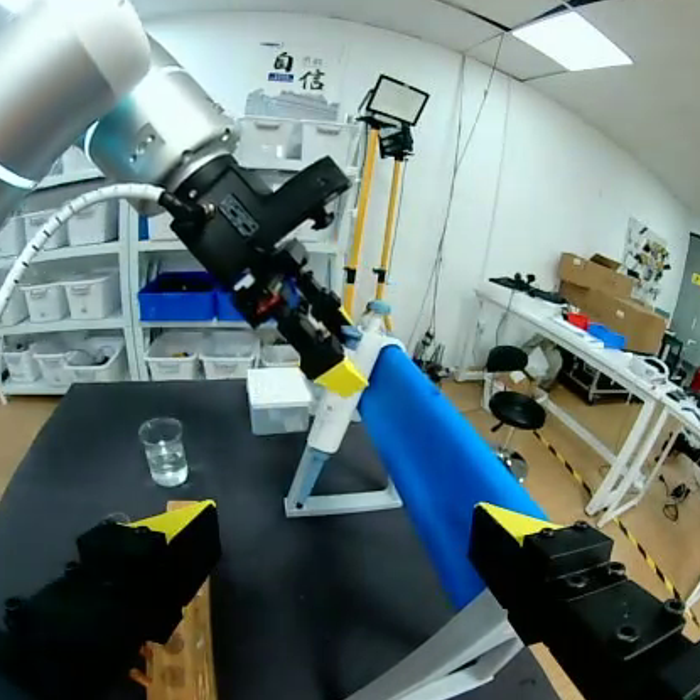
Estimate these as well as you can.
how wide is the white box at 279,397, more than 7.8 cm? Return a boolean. true
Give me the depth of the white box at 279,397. 59.8 cm
